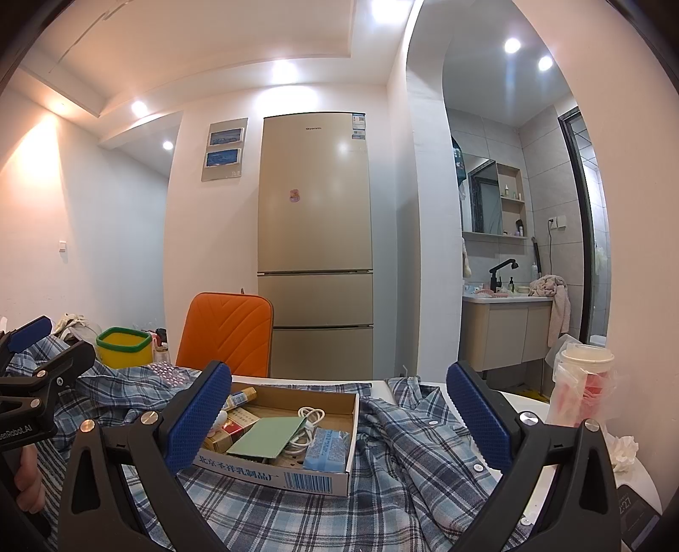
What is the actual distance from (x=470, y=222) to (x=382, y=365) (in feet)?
3.907

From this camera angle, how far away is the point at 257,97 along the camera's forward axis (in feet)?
5.178

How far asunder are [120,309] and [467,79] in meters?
4.085

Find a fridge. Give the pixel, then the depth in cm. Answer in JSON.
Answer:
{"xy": [314, 238], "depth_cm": 114.5}

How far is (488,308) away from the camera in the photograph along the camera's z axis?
4.067 feet

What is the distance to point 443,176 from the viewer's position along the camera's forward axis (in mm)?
1220

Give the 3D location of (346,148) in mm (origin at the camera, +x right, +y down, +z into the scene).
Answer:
(34, -661, 1130)

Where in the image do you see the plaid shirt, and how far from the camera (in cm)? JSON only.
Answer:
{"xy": [408, 463], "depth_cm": 23.3}

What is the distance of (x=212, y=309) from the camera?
67.2 cm

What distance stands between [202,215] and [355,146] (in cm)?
116.6

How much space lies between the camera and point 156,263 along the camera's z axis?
2.851 m

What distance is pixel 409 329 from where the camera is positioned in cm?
141.5

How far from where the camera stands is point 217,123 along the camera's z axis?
1.575m

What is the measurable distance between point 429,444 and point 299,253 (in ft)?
3.259

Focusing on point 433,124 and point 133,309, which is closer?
point 433,124

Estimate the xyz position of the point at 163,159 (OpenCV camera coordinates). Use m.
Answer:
(-2.169, -1.573, 2.390)

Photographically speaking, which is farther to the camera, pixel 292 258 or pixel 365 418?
pixel 292 258

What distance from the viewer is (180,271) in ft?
5.352

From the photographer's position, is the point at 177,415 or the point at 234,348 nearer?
the point at 177,415
